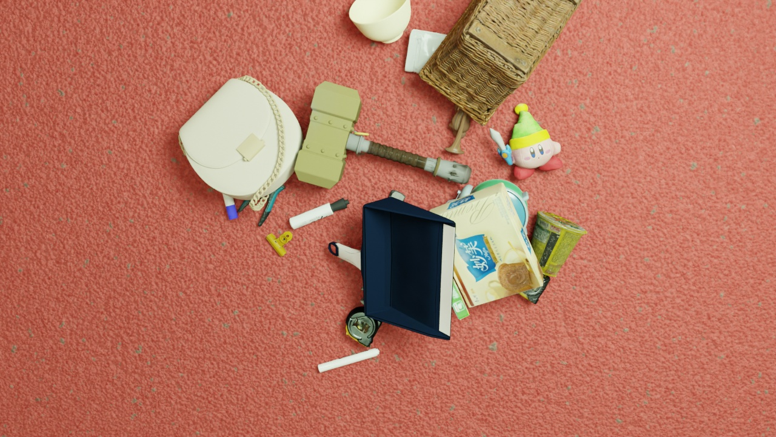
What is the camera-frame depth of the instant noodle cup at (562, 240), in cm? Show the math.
Edge pixels: (578, 225), (543, 273)
Real span parallel to the image plane: about 11.9 cm
Span in the image = sqrt((578 - 543)^2 + (273 - 225)^2) = 59 px
Focal length: about 560 px
Depth = focal length * real span / span in the image = 560 * 11.9 / 59 = 112.9 cm
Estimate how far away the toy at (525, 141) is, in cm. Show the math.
Edge pixels: (514, 108), (562, 165)
Real span parallel to the image plane: about 14.6 cm
Span in the image = sqrt((562 - 514)^2 + (165 - 108)^2) = 75 px
Depth = focal length * real span / span in the image = 560 * 14.6 / 75 = 109.0 cm
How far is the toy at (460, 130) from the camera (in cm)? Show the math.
Edge pixels: (460, 108), (450, 152)
Real span parallel to the image plane: about 8.9 cm
Span in the image = sqrt((460 - 450)^2 + (152 - 108)^2) = 45 px
Depth = focal length * real span / span in the image = 560 * 8.9 / 45 = 110.8 cm
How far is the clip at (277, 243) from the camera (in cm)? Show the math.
Edge pixels: (265, 238), (292, 238)
Real span parallel to the image plane: about 5.4 cm
Span in the image = 292 - 265 = 27 px
Depth = focal length * real span / span in the image = 560 * 5.4 / 27 = 112.0 cm
